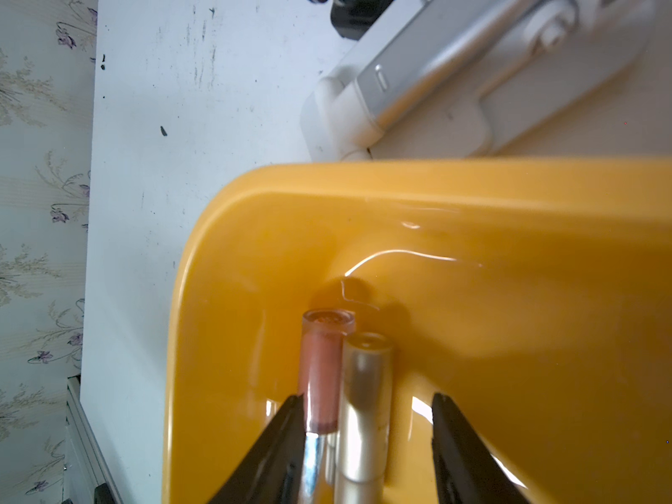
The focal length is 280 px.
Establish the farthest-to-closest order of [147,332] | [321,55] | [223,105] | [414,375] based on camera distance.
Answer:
[147,332]
[223,105]
[321,55]
[414,375]

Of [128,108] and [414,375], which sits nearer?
[414,375]

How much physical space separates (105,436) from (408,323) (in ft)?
1.55

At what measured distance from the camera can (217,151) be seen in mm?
203

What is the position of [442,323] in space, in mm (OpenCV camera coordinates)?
(39, 24, 99)

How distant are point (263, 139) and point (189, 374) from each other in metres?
0.12

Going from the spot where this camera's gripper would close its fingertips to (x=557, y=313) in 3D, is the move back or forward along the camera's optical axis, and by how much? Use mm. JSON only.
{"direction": "back", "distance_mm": 18}

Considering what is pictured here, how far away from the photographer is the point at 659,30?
2.53 inches

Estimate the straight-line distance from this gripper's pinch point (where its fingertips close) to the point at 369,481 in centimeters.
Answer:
3.0

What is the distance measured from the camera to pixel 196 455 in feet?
0.34

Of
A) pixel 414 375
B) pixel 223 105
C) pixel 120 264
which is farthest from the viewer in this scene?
pixel 120 264

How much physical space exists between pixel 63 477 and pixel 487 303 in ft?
2.59

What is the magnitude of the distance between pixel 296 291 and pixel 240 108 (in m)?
0.13

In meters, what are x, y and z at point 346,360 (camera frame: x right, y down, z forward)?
(0.005, 0.037, 0.105)

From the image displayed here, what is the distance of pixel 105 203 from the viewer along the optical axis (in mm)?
370

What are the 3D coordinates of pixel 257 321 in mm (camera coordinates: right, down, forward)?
(-29, 24, 109)

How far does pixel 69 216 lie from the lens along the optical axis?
18.41 inches

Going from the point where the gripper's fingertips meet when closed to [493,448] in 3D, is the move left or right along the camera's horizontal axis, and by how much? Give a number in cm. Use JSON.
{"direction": "right", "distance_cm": 4.3}

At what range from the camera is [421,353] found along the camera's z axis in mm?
105

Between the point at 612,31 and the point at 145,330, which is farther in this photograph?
the point at 145,330

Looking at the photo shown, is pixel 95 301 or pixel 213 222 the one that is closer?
pixel 213 222

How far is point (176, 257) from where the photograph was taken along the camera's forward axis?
0.25m

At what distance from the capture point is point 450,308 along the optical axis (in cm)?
9.7

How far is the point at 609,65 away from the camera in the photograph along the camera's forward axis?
0.07 metres

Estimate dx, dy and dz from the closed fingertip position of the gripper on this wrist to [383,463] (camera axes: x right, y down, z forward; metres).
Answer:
(0.008, 0.024, 0.010)

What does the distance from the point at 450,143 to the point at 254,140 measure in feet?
0.42

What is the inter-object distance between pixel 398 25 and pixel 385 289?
8.8 centimetres
